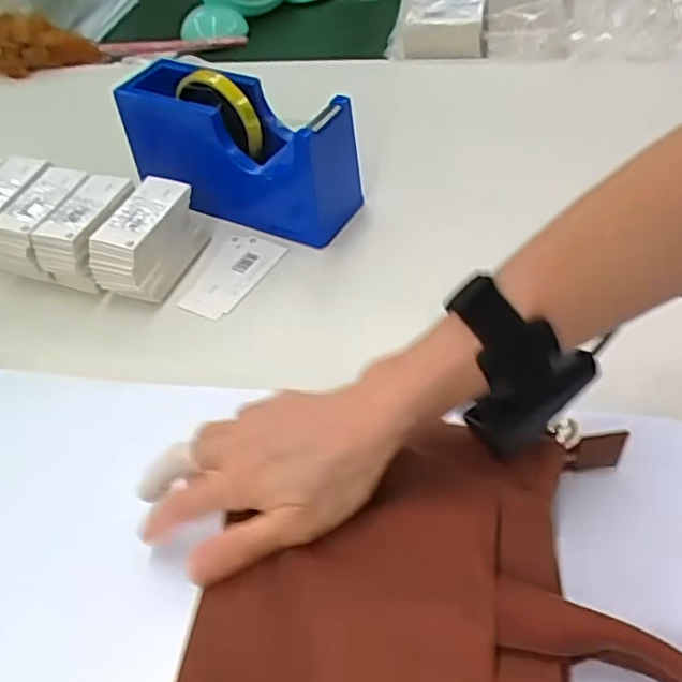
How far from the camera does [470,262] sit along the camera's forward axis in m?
1.026

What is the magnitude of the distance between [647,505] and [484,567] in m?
0.131

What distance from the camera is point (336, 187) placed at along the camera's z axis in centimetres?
58.2

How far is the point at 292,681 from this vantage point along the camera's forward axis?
27.2 centimetres

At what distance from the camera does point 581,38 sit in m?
0.733

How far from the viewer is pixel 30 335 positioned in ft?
1.684

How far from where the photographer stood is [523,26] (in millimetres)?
734

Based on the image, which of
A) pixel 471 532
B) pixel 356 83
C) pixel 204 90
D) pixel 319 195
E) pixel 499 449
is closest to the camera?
pixel 471 532

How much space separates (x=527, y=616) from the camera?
0.292 metres

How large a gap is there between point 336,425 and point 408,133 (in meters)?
0.633

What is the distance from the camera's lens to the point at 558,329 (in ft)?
0.969

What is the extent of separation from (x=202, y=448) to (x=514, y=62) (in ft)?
1.981

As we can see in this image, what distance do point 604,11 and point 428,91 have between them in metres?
0.233

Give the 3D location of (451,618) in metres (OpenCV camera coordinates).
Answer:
(0.049, 0.122, 0.289)

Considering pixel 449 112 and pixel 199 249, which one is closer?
pixel 199 249

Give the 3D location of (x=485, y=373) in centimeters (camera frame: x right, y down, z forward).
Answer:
(6.6, 1.5, 30.0)

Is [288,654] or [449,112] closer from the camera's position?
[288,654]

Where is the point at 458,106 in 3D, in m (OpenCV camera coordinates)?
(0.143, -0.285, 0.798)

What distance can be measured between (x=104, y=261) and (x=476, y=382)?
0.320 meters

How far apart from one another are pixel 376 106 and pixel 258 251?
0.362m

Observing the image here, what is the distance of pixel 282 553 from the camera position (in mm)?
307

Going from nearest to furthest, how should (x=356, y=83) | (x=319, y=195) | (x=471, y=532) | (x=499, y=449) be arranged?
(x=471, y=532)
(x=499, y=449)
(x=319, y=195)
(x=356, y=83)
